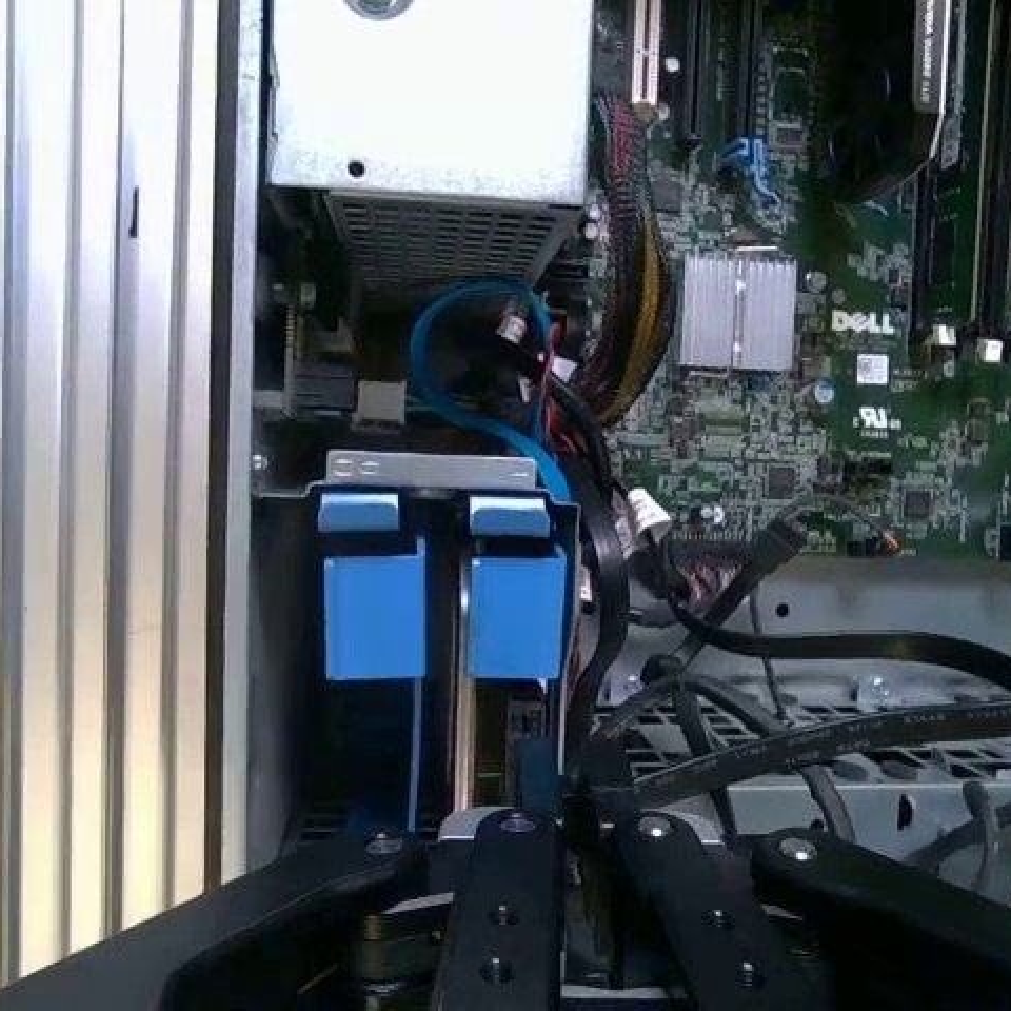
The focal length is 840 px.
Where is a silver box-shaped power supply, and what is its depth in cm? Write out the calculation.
Location: (437, 114)
Edge pixels: (270, 147), (586, 147)
Span in pixels = 586 - 270 = 316 px
Physical span ≈ 6.1 cm
Depth = focal length * physical span / span in pixels = 840 * 6.1 / 316 = 16.2 cm
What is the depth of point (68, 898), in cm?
32.1
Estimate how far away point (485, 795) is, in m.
0.18
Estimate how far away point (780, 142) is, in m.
0.31
